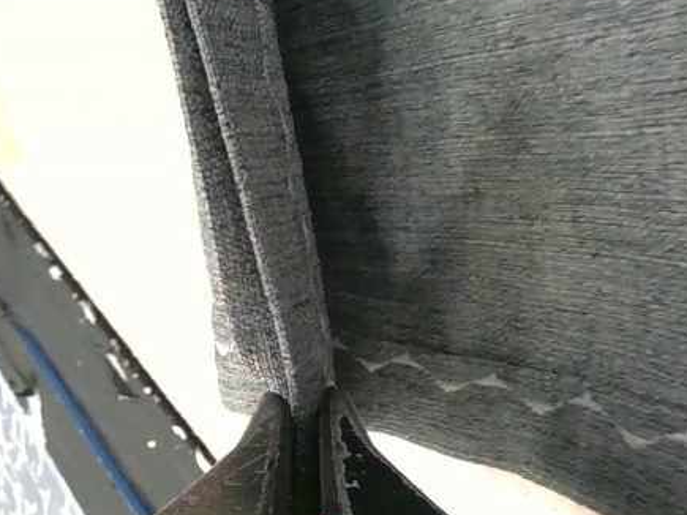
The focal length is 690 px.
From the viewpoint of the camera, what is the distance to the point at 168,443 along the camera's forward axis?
0.861 feet

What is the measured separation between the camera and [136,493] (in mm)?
293

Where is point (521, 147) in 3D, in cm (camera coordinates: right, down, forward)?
(3.3, -2.0, 13.0)

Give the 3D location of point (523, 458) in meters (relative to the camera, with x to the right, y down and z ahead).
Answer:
(0.038, 0.043, 0.143)

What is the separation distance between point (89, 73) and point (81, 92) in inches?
0.42

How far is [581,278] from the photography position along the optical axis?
12.6 centimetres

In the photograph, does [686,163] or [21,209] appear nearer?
[686,163]

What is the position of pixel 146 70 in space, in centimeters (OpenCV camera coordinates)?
(-6.3, -5.9, 22.1)

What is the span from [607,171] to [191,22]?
0.083 m

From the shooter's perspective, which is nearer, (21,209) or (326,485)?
(326,485)

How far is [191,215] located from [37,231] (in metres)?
0.140

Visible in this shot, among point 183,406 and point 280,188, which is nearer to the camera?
point 280,188

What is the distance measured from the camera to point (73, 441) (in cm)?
32.4

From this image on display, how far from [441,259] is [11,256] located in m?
0.278

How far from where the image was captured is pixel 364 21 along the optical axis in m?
0.151

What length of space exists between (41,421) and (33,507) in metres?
0.091

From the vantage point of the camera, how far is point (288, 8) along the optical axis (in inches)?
6.50

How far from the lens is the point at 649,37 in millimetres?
111

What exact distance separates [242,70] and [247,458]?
78 mm

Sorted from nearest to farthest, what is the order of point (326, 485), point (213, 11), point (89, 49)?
1. point (326, 485)
2. point (213, 11)
3. point (89, 49)

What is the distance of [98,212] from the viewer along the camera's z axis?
269 mm

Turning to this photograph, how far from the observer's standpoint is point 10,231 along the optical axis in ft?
1.139

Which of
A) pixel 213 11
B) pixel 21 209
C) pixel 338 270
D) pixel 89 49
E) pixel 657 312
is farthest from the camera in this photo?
pixel 21 209
